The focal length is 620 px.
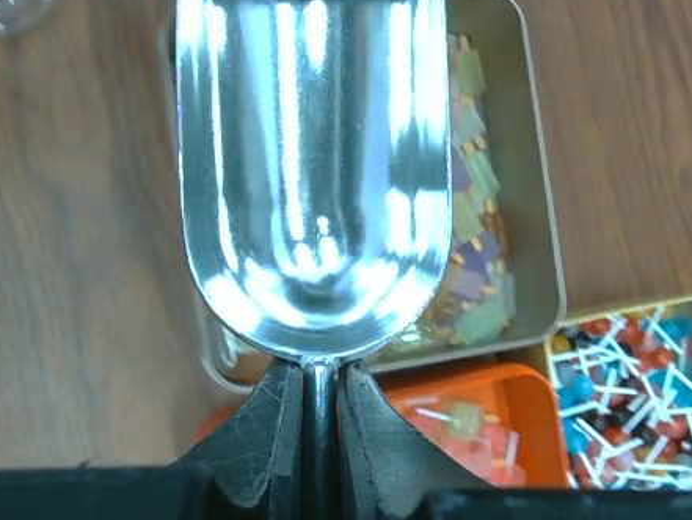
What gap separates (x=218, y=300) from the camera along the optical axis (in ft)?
0.409

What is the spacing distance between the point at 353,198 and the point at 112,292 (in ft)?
0.759

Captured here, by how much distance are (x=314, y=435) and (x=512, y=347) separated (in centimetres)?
25.4

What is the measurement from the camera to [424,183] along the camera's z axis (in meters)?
0.131

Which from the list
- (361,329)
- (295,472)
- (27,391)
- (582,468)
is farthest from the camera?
(582,468)

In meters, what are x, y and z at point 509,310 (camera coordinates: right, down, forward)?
(0.095, 0.030, 0.363)

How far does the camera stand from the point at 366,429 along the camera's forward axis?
9.4 centimetres

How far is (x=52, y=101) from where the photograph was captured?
321 millimetres

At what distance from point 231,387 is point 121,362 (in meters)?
0.060

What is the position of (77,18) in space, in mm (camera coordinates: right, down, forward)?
(-142, -128, 327)

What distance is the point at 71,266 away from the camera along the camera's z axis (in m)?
0.316

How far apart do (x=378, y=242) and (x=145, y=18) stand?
0.270 meters

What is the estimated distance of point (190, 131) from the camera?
0.129 metres

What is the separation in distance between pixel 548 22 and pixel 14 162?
32.2cm

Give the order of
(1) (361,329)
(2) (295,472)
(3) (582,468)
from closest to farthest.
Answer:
1. (2) (295,472)
2. (1) (361,329)
3. (3) (582,468)

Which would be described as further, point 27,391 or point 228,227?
point 27,391

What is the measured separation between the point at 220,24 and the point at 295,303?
0.060 m

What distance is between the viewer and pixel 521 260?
1.159ft

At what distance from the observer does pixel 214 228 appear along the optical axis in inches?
4.97

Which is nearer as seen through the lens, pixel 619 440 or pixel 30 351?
pixel 30 351

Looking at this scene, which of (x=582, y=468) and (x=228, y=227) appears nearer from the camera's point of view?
(x=228, y=227)

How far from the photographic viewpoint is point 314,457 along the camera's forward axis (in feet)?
0.340

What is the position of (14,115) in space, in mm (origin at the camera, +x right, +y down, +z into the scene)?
(-171, -75, 316)
